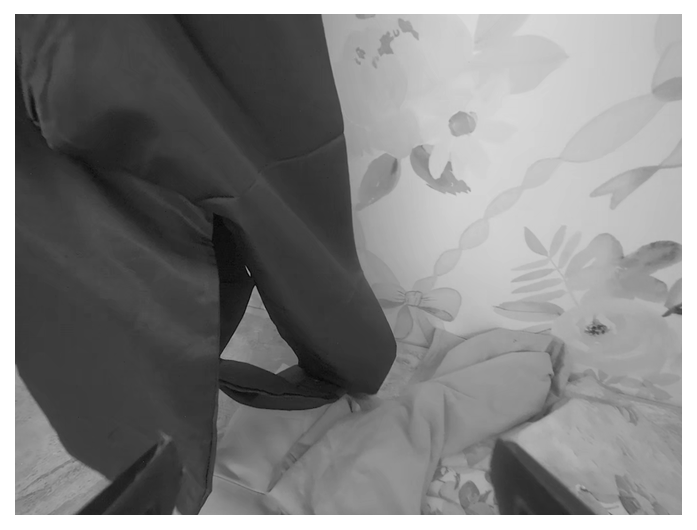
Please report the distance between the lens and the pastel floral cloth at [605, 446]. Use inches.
14.4 inches
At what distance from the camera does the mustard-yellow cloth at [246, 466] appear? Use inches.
14.3 inches
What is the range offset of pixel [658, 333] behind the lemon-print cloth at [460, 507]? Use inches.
5.2 inches
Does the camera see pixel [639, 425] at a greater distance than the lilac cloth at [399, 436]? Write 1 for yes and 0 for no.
1
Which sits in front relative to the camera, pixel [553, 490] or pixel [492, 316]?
Pixel [553, 490]
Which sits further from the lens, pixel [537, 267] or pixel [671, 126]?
Pixel [537, 267]
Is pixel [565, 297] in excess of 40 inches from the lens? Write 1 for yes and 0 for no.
0
